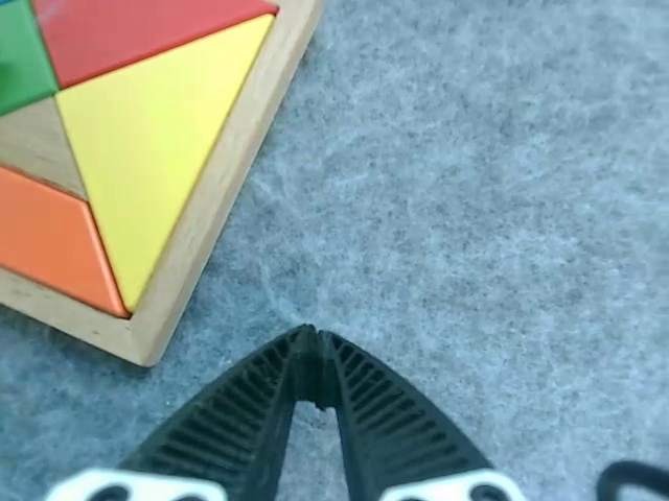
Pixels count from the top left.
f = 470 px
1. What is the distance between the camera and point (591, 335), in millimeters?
I'd say 136 millimeters.
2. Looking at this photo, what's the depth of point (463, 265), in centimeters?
That's 13.9 centimeters.
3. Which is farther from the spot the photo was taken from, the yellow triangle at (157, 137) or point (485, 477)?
The yellow triangle at (157, 137).
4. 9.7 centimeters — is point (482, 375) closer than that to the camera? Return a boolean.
false
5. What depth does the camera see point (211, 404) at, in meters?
I'd estimate 0.094 meters.
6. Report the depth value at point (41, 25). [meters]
It's 0.140 meters away.
